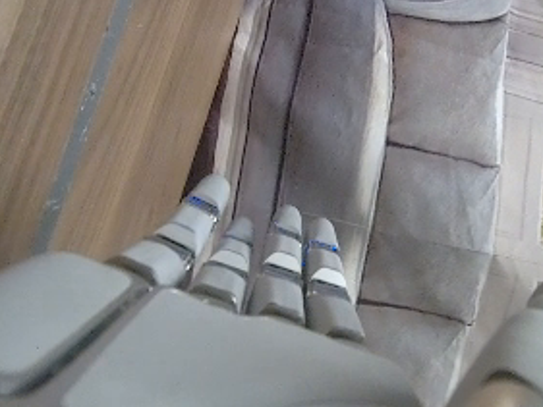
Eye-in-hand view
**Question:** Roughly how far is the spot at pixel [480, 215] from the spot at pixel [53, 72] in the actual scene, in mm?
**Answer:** 465

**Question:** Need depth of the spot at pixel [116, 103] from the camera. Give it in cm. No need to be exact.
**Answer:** 31

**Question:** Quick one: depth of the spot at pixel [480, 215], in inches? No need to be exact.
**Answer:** 20

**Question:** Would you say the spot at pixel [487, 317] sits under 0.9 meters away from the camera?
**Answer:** yes

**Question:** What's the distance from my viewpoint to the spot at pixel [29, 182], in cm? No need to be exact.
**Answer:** 24

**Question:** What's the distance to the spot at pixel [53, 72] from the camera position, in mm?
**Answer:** 238

